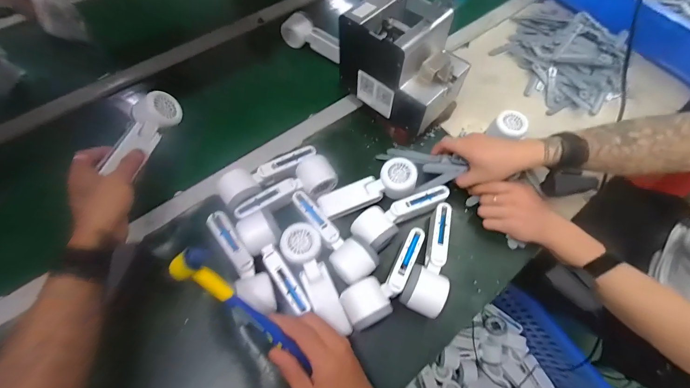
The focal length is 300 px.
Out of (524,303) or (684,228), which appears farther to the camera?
(524,303)

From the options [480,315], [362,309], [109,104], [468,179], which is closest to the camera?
[362,309]

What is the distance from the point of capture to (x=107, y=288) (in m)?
0.33

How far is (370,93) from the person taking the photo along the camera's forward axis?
0.50 m

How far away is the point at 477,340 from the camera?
2.682ft

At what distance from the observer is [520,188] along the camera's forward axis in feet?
1.48

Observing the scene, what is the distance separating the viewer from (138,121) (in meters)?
0.42

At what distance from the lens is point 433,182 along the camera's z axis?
19.46 inches

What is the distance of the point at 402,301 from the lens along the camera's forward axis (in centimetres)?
40.3

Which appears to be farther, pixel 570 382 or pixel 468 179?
pixel 570 382

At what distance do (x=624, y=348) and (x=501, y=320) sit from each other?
0.27 metres

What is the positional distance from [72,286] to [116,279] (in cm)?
3.7

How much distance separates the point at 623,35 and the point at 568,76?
20.0 cm

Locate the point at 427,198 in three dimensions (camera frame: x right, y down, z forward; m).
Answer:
(0.130, 0.007, 0.464)

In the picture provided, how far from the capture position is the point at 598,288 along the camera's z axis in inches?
15.91

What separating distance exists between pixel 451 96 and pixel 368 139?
164 millimetres

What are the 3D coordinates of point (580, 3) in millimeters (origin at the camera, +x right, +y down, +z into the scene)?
(574, -464, 720)

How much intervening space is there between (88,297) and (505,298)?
89.8cm

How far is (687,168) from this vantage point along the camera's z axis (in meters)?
0.41

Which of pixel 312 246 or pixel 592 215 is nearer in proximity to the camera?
pixel 312 246

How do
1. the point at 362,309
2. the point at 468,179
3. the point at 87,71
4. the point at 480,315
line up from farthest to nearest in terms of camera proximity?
the point at 480,315 → the point at 87,71 → the point at 468,179 → the point at 362,309

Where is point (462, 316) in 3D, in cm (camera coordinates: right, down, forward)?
(16.7, 17.5, 42.0)

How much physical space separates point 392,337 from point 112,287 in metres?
0.35
